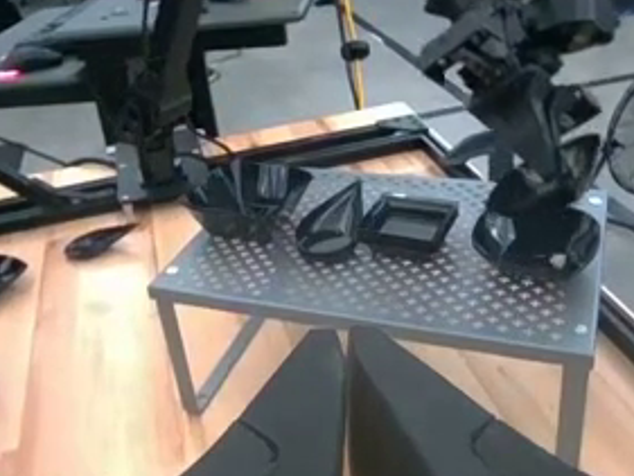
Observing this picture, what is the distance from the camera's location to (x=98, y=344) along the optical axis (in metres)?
0.725

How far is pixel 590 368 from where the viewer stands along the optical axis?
464mm

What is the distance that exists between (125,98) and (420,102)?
2.537 metres

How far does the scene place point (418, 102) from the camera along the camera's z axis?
10.855 feet

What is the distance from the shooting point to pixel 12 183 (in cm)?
92.4

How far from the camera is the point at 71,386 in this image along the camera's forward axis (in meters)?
0.671

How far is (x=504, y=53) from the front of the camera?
52.3cm

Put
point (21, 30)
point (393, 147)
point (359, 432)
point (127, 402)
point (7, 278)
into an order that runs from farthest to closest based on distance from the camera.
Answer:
1. point (21, 30)
2. point (393, 147)
3. point (7, 278)
4. point (127, 402)
5. point (359, 432)

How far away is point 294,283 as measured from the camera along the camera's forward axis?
54.5cm

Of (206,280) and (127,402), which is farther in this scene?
(127,402)

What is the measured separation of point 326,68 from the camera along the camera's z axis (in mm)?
3631

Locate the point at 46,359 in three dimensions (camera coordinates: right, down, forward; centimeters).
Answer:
(-26.7, 12.0, 70.6)

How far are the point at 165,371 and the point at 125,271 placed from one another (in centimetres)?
19.2

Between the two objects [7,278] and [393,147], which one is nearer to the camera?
[7,278]

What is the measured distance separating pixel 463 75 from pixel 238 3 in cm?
83.6

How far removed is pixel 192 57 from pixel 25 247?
1.786 feet

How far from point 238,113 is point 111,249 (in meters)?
2.429

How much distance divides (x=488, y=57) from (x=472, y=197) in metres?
0.119

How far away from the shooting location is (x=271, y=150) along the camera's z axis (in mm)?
1061

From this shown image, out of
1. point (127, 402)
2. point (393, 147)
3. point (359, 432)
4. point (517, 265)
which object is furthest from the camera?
point (393, 147)

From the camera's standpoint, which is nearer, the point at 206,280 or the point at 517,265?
the point at 517,265

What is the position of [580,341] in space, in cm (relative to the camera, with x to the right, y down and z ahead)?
(16.4, 6.5, 46.6)

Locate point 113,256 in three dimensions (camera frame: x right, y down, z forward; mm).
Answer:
(-244, 21, 864)
